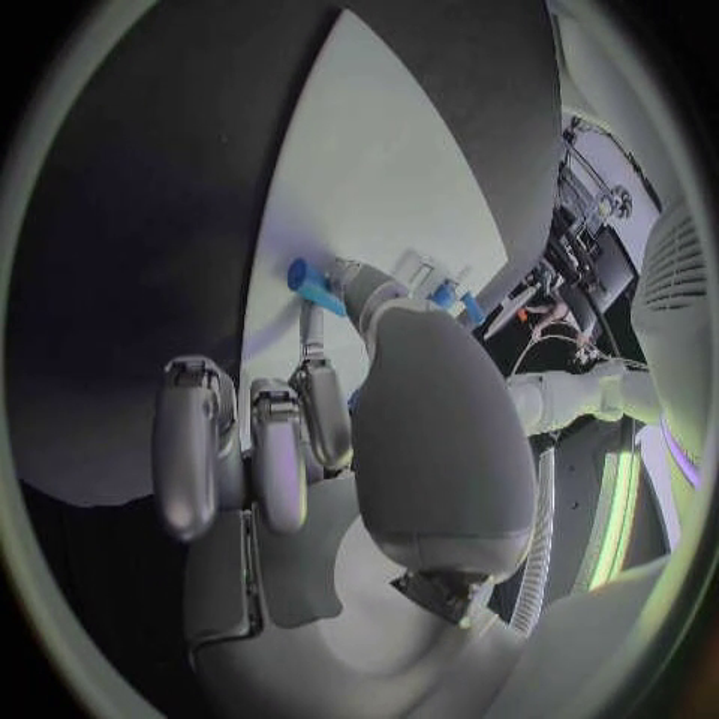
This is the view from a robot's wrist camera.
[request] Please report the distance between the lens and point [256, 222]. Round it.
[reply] It's about 0.08 m away.
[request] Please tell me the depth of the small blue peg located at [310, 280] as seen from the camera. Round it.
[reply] Approximately 0.10 m.
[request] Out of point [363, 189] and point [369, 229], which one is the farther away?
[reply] Farther: point [369, 229]
